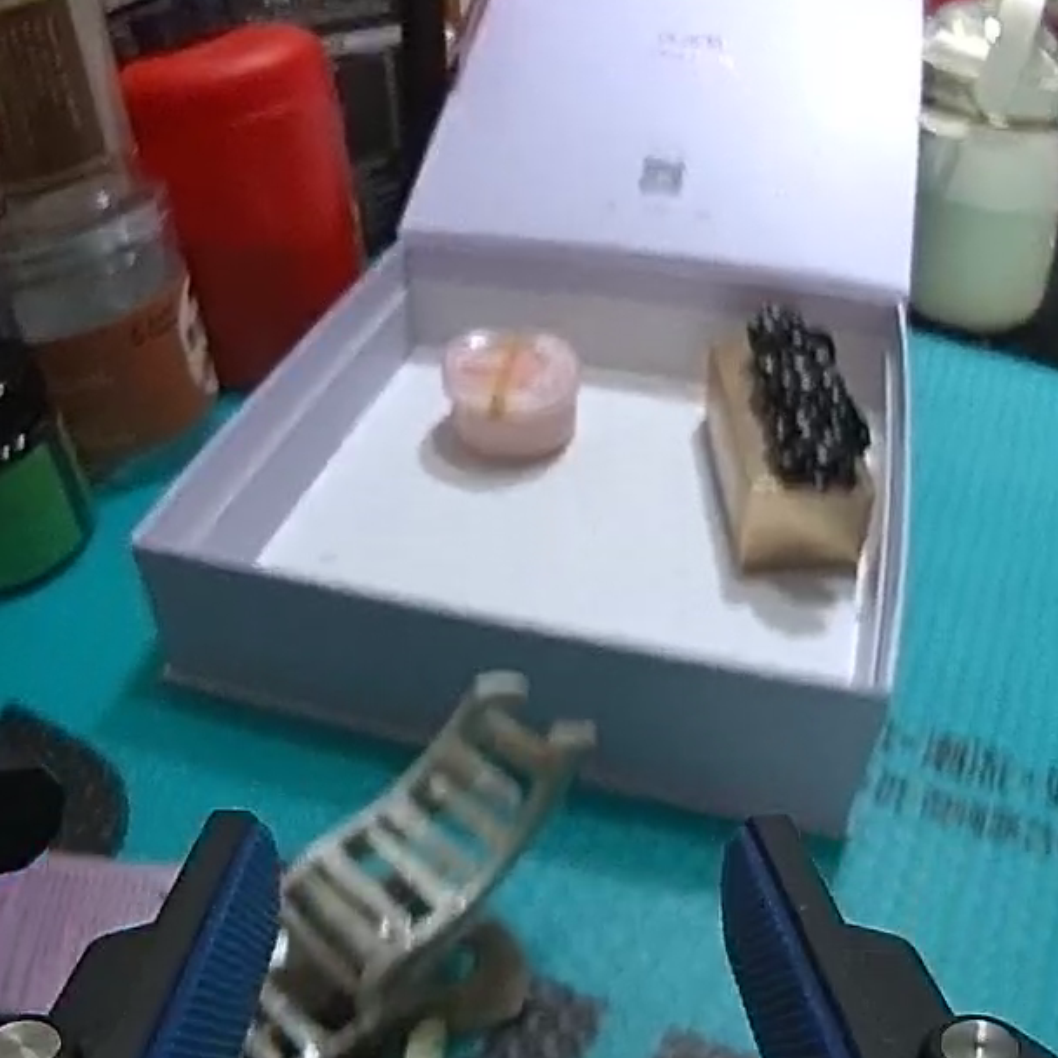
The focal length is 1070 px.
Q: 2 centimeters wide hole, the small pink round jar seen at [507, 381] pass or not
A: No.
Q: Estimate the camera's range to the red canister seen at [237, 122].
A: I'd say 40.3 centimeters.
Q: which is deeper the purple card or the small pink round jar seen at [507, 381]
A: My answer is the small pink round jar.
